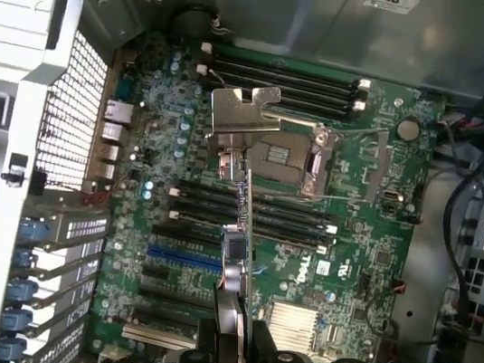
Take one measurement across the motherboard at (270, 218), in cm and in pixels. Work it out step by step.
Real span ≈ 28.8 cm
Endpoints: (111, 192), (409, 241)
Span in the image = √((409 - 111)² + (241 - 192)²) = 302 px
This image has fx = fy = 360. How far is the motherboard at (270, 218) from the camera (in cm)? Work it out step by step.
Depth = focal length × real span / span in the image = 360 × 28.8 / 302 = 34.3 cm
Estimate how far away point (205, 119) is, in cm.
33.8
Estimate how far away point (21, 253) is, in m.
0.23
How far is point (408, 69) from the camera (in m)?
0.30
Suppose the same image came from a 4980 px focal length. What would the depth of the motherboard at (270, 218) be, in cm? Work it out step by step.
Depth = focal length × real span / span in the image = 4980 × 28.8 / 302 = 474.9 cm
